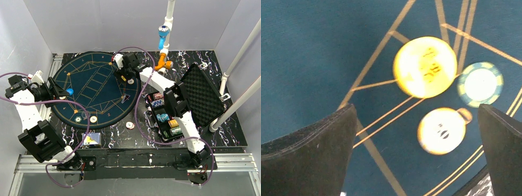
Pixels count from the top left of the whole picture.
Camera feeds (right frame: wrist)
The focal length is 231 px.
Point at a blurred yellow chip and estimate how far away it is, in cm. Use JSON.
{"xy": [424, 67], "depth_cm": 19.1}
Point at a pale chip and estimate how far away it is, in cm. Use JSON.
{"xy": [442, 131], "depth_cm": 20.3}
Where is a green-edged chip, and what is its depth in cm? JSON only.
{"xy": [480, 84], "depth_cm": 20.4}
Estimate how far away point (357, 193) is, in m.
0.199
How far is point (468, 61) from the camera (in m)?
0.202
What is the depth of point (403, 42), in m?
0.193
